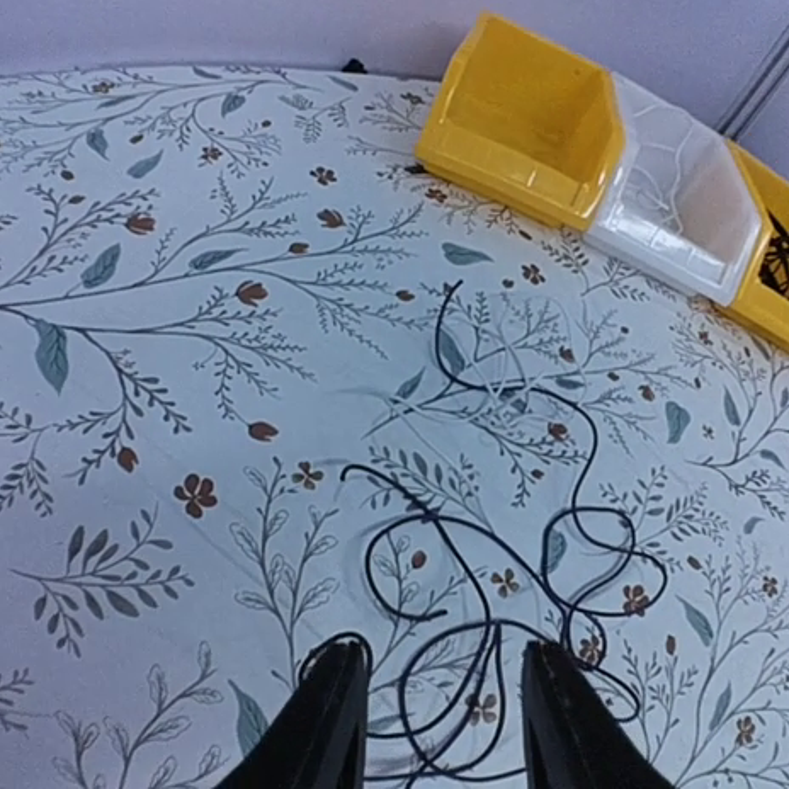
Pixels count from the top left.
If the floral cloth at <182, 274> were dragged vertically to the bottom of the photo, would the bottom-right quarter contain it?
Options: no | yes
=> no
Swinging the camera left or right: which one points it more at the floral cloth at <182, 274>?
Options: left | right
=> left
